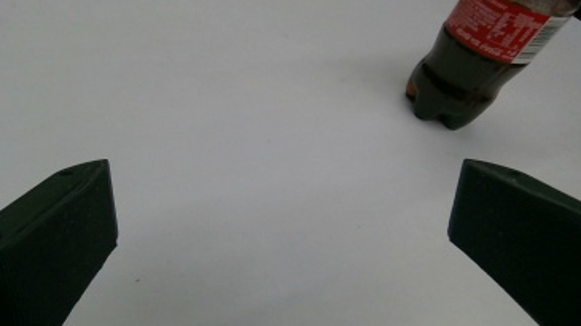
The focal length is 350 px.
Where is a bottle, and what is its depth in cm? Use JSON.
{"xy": [479, 53], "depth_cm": 22.6}
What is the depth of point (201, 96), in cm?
24.4
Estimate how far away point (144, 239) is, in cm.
17.3
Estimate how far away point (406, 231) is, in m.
0.21
